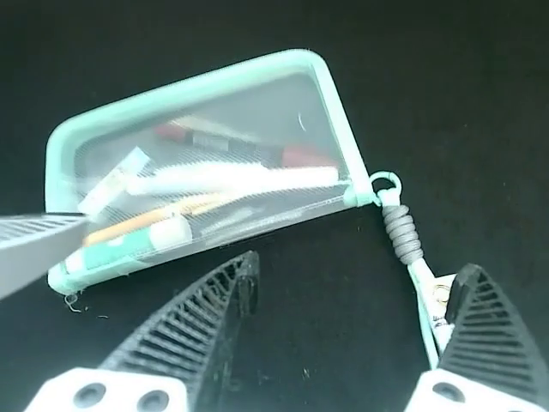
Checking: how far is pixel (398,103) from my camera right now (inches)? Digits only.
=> 11.1
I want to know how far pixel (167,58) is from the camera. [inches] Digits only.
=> 12.7
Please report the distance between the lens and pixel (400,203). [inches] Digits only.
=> 10.3
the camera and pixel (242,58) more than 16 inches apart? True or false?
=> false
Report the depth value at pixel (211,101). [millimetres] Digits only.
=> 298
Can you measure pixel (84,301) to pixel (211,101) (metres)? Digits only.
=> 0.172
